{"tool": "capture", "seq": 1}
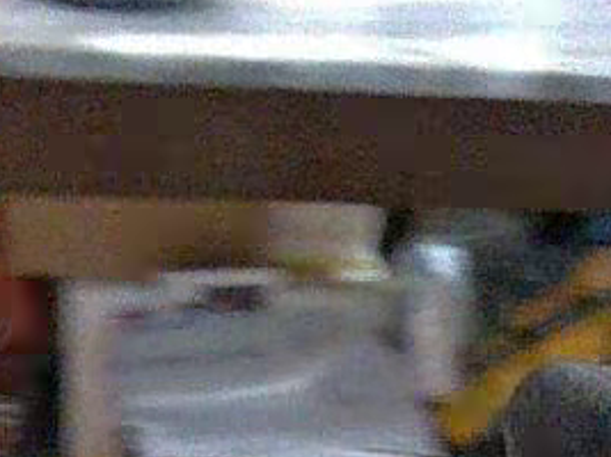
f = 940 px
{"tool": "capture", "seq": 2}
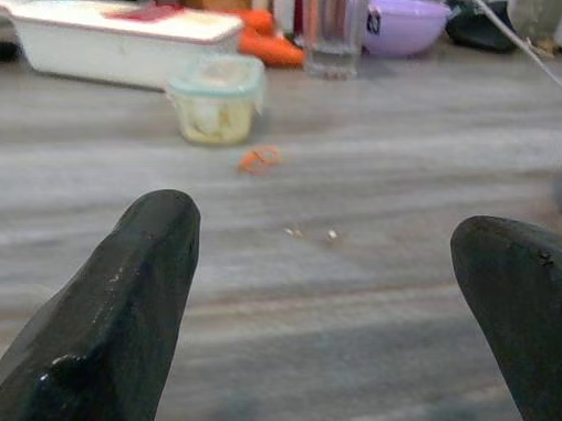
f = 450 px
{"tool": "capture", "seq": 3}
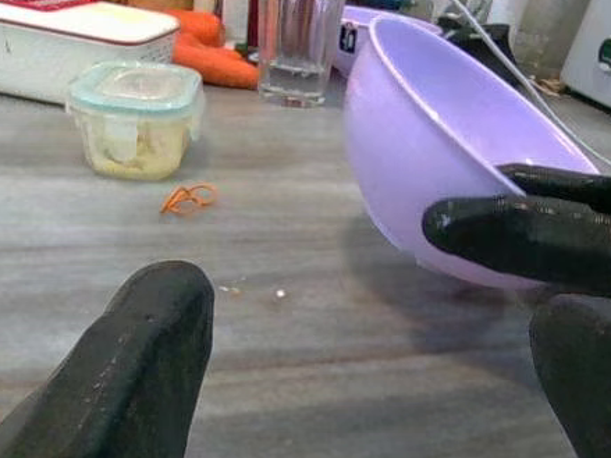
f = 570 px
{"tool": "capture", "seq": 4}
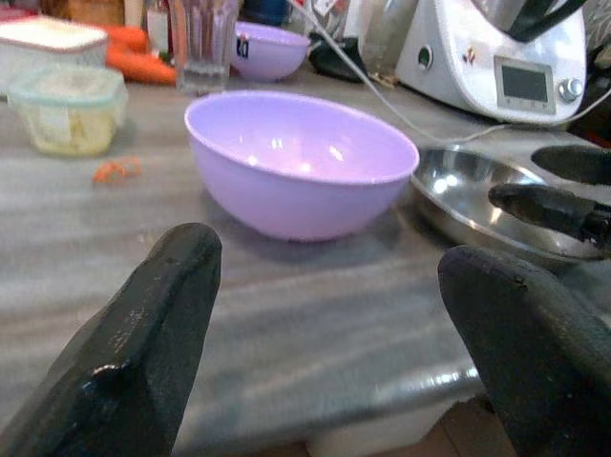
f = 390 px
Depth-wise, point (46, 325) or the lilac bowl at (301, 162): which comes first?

Point (46, 325).

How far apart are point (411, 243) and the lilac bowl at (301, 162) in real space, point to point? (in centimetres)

About 10.3 cm.

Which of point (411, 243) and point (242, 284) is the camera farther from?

Point (411, 243).

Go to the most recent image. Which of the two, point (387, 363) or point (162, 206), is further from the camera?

Point (162, 206).

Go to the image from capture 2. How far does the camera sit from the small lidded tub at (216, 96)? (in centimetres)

About 30.6 cm.

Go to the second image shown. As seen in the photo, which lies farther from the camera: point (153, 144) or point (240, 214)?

Point (153, 144).

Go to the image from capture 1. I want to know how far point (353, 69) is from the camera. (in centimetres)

About 46.8 cm.

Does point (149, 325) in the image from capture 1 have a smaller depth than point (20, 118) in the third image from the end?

No.

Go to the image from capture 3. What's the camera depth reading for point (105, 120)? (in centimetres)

About 30.2 cm.

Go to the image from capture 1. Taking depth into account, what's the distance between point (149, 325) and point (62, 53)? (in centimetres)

About 61.1 cm.

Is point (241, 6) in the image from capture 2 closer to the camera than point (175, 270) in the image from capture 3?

No.

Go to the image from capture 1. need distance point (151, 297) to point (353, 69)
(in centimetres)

About 61.1 cm.

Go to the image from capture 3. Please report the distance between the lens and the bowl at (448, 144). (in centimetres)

About 18.3 cm.

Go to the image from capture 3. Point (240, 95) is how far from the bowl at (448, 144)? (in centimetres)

About 34.8 cm.

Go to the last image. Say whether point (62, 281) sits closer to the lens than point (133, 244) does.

Yes.

